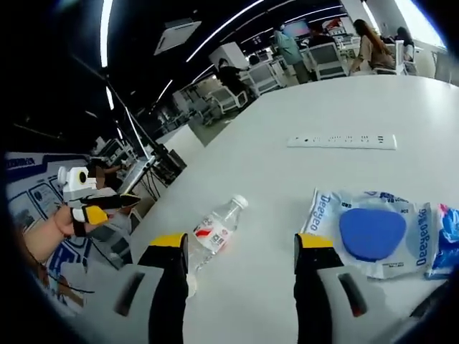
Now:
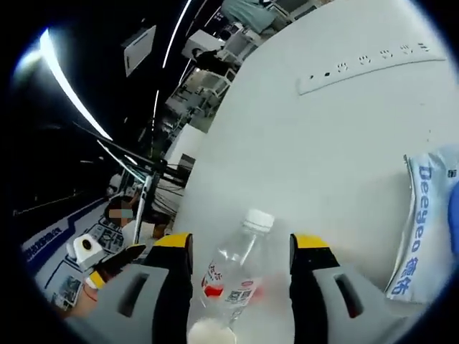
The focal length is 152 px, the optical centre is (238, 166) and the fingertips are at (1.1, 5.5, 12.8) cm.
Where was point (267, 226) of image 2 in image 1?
[243, 205]
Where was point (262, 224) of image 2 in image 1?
[241, 203]
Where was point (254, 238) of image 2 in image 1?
[235, 208]
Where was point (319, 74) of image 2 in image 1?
[302, 138]
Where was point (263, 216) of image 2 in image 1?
[243, 200]
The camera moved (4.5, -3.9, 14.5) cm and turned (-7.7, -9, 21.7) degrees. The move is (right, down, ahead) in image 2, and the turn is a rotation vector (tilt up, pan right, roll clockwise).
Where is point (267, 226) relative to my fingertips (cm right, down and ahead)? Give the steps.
Match in image 1: (243, 205)
Lens distortion: small
Corrected for the turn = (243, 205) rotated by (7.7, 9, -21.7) degrees = (277, 176)
Shift in y = 176 - 226 = -50 px
Pixels from centre = 176 - 166 = 10 px
Depth = (focal length * move down - pixels from centre * move ahead) / shift = (152 * (-3.9) - 10 * 14.5) / (-50) = (-592.8 - 145) / (-50) = -737.8 / (-50) = 14.8 cm
Right of the camera ≈ 3.0 cm
Down from the camera ≈ 6.3 cm
From the fingertips = (right, down, depth) - fingertips = (3.0, 6.3, 14.8) - (1.1, 5.5, 12.8) = (1.9, 0.8, 2.0) cm
Between the fingers? no
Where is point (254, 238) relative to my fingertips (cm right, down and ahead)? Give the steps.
Match in image 1: (235, 208)
Lens distortion: small
Corrected for the turn = (235, 208) rotated by (7.7, 9, -21.7) degrees = (270, 181)
Shift in y = 181 - 238 = -57 px
Pixels from centre = 181 - 166 = 15 px
Depth = (focal length * move down - pixels from centre * move ahead) / shift = (152 * (-3.9) - 15 * 14.5) / (-57) = (-592.8 - 217.5) / (-57) = -810.3 / (-57) = 14.2 cm
Right of the camera ≈ 1.7 cm
Down from the camera ≈ 7.4 cm
From the fingertips = (right, down, depth) - fingertips = (1.7, 7.4, 14.2) - (1.1, 5.5, 12.8) = (0.6, 1.9, 1.4) cm
Between the fingers? no
